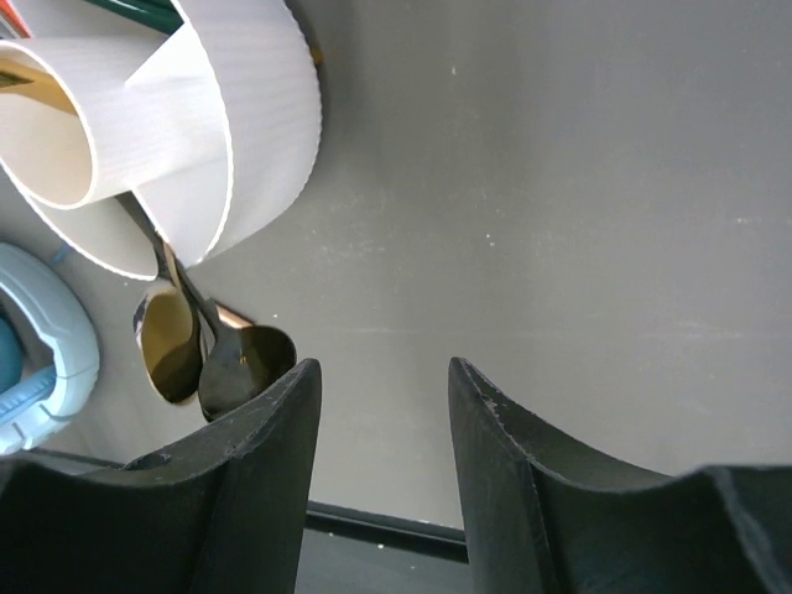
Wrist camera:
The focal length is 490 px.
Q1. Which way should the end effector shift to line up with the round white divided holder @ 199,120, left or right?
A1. left

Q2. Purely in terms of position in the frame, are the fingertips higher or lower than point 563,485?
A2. The fingertips are higher in the frame.

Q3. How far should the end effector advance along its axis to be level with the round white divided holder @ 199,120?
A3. 0.127 m along the approach axis.

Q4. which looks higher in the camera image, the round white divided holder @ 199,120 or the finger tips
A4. In the camera image, the round white divided holder @ 199,120 appears higher than the finger tips.

